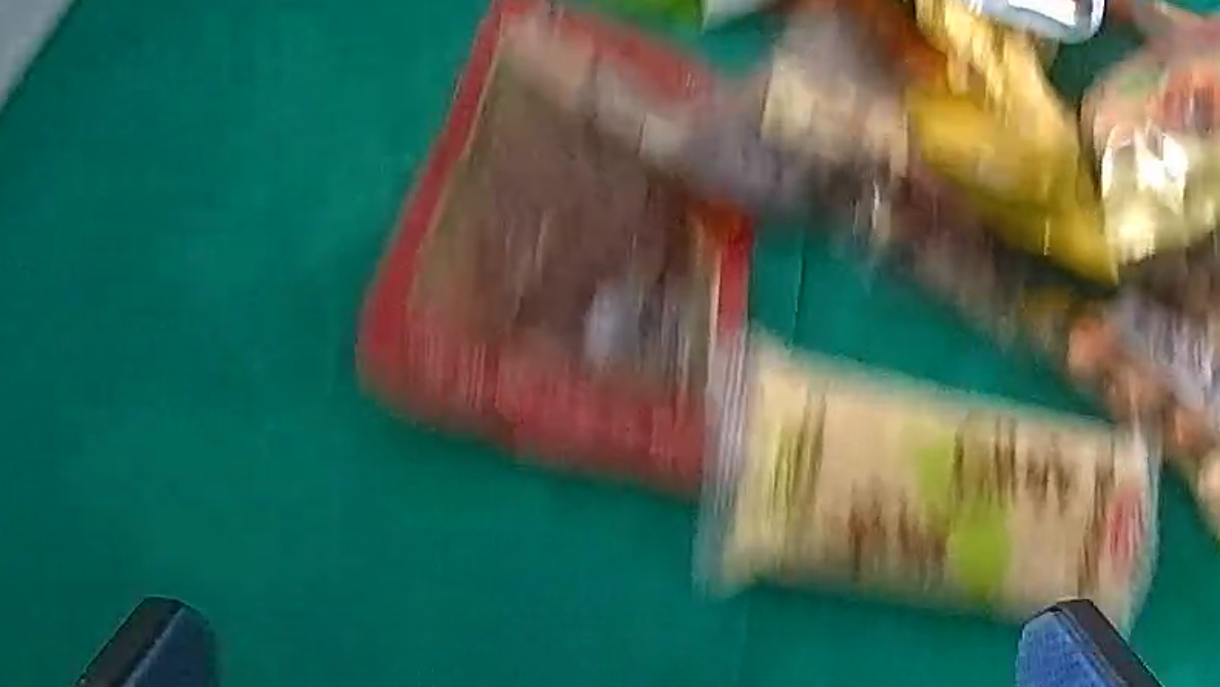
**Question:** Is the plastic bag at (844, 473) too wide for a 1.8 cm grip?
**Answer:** Yes.

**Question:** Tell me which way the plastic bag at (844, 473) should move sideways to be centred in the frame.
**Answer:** Left.

